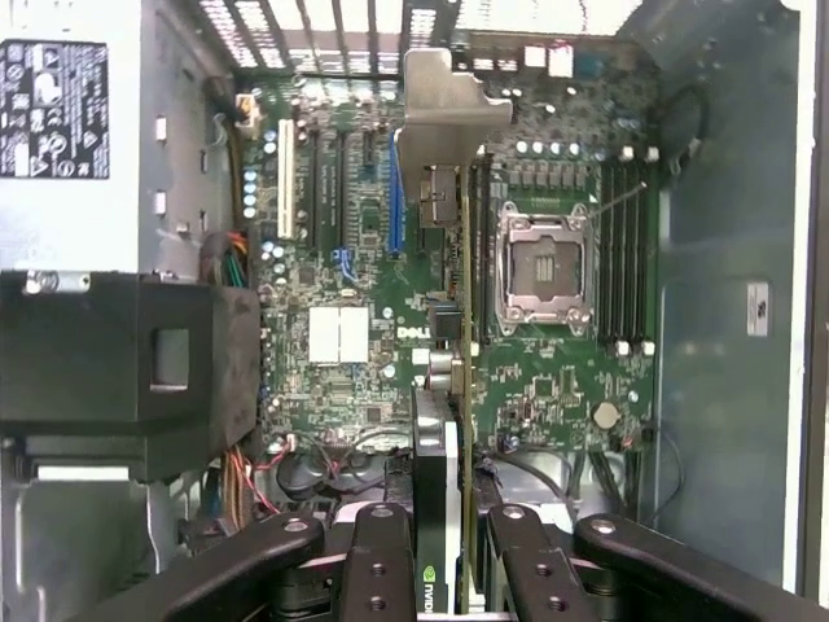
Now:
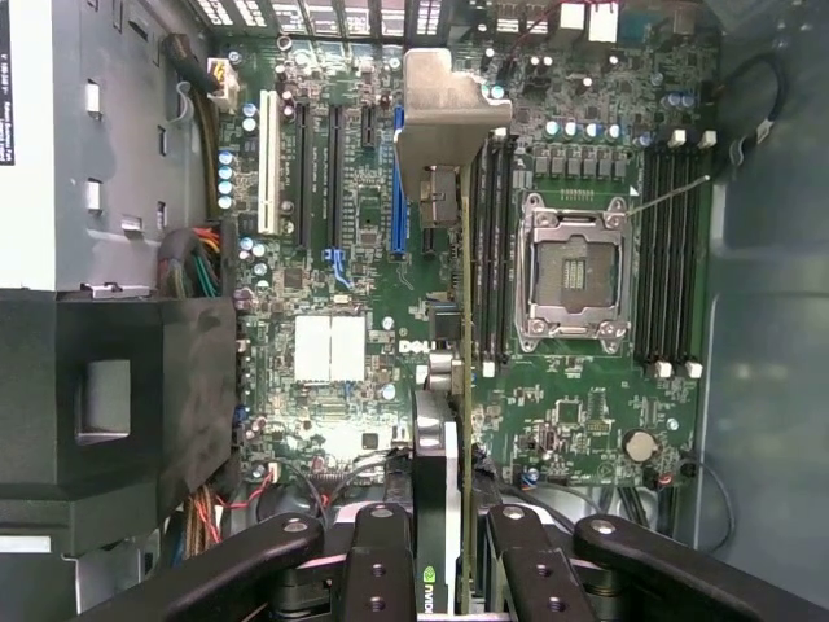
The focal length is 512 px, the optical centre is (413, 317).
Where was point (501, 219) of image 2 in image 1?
[482, 224]
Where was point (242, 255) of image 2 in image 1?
[264, 257]
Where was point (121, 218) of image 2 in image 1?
[176, 222]
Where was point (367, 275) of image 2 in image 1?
[369, 272]
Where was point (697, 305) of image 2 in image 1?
[650, 293]
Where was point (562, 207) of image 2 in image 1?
[533, 213]
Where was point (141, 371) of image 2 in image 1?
[197, 338]
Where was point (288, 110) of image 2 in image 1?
[302, 136]
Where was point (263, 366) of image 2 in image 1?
[281, 351]
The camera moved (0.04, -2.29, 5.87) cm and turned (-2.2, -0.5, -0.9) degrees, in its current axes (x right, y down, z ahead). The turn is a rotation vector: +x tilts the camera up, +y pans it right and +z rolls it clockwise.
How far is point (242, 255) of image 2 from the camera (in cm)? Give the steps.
Match in image 1: (264, 257)
Lens distortion: small
Corrected for the turn = (264, 257) rotated by (2.2, 0.5, 0.9) degrees = (269, 235)
Shift in x = 269 - 242 = 27 px
Pixels from centre = 269 - 413 = -144 px
Depth = (focal length * move right - pixels from centre * move ahead) / shift = (512 * 0.04 - (-144) * 5.87) / 27 = (20.48 - (-845.28)) / 27 = 865.76 / 27 = 32.1 cm
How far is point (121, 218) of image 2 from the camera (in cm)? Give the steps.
Match in image 1: (176, 222)
Lens distortion: small
Corrected for the turn = (176, 222) rotated by (2.2, 0.5, 0.9) degrees = (181, 198)
Shift in x = 181 - 121 = 60 px
Pixels from centre = 181 - 413 = -232 px
Depth = (focal length * move right - pixels from centre * move ahead) / shift = (512 * 0.04 - (-232) * 5.87) / 60 = (20.48 - (-1361.84)) / 60 = 1382.32 / 60 = 23.0 cm
